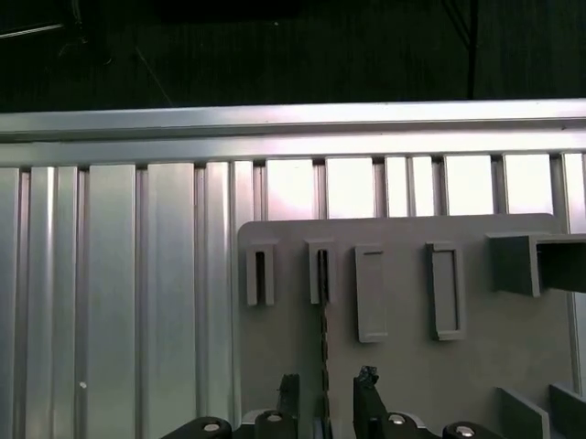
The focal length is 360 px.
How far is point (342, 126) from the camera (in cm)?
24.2
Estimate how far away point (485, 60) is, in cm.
108.5
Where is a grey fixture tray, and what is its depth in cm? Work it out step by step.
Pixel: (444, 302)
Opposite edges: (240, 331), (569, 322)
Size in pixels = √((569 − 240)² + (331 − 322)²) = 329 px
Actual size ≈ 21.2 cm
Distance from the camera = focal length × actual size / size in pixels = 360 × 21.2 / 329 = 23.2 cm
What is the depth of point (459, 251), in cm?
22.1
